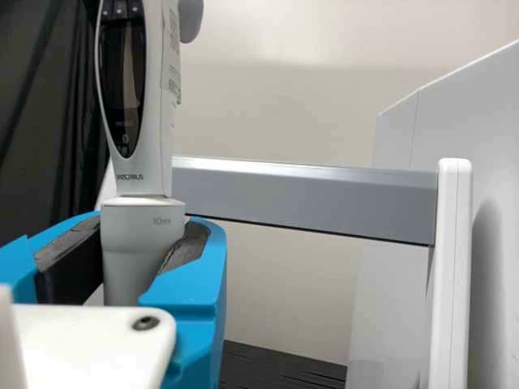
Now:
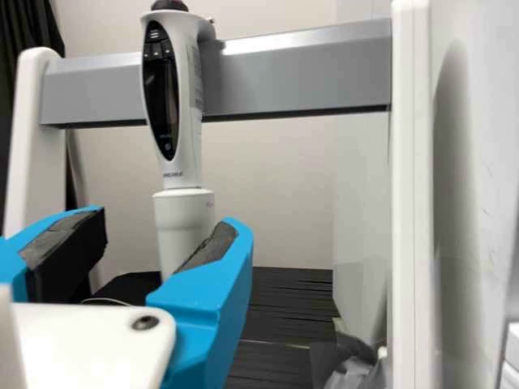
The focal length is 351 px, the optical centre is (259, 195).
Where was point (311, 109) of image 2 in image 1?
[363, 235]
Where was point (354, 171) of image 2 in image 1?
[382, 276]
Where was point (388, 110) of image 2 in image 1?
[430, 247]
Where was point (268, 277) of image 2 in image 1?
[276, 362]
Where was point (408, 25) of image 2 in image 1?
[452, 183]
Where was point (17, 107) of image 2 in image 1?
[106, 188]
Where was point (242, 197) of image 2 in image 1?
[258, 270]
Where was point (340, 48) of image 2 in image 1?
[392, 189]
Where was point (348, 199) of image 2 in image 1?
[372, 301]
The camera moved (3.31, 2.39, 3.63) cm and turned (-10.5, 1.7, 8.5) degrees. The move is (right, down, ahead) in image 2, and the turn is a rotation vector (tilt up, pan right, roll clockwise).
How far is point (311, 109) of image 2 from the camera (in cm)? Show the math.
Match in image 1: (363, 235)
Lens distortion: small
With the camera's turn undone = (363, 235) rotated by (10.5, -1.7, -8.5) degrees = (352, 156)
Parallax in y = 156 − 109 = 47 px
Pixels from centre = 156 − 195 = -39 px
Depth = (focal length × move down − pixels from centre × move ahead) ÷ parallax = (351 × 2.39 − (-39) × 3.63) ÷ 47 = (838.89 − (-141.57)) ÷ 47 = 980.46 ÷ 47 = 20.9 cm
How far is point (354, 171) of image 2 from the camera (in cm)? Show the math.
Match in image 1: (382, 276)
Lens distortion: small
With the camera's turn undone = (382, 276) rotated by (10.5, -1.7, -8.5) degrees = (374, 192)
Parallax in y = 192 − 171 = 21 px
Pixels from centre = 192 − 195 = -3 px
Depth = (focal length × move down − pixels from centre × move ahead) ÷ parallax = (351 × 2.39 − (-3) × 3.63) ÷ 21 = (838.89 − (-10.89)) ÷ 21 = 849.78 ÷ 21 = 40.5 cm
